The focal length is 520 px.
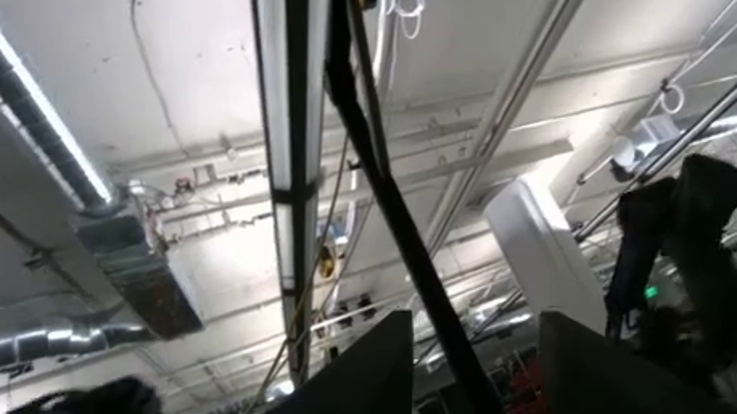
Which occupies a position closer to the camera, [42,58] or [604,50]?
[42,58]

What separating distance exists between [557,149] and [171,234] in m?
2.76

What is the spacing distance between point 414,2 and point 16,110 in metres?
1.61

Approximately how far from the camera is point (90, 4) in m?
1.93

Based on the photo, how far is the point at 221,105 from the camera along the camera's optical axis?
2.49 meters

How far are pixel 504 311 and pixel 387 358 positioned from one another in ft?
17.75

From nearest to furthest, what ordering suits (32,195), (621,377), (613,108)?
(621,377)
(32,195)
(613,108)

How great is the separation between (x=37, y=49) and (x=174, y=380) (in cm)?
345.5

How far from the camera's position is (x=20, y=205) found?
2.73 metres

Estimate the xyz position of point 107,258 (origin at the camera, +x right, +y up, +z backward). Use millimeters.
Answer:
(-1304, -265, -2767)

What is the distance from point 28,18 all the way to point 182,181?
1026 millimetres

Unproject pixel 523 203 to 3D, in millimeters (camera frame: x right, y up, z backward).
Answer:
(1095, 23, -3581)

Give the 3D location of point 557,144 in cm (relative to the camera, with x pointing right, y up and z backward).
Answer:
(145.8, 48.4, -391.3)

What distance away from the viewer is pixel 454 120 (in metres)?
3.21

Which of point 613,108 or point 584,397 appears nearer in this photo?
point 584,397

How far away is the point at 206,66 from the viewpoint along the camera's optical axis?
7.523ft

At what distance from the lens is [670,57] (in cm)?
343.6

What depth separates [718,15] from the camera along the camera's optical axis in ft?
10.59

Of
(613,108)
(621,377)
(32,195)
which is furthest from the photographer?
(613,108)

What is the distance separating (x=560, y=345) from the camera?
0.278ft

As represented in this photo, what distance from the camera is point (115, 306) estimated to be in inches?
142.14

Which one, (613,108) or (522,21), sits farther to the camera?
(613,108)

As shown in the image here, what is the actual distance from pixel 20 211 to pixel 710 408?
3.22 metres
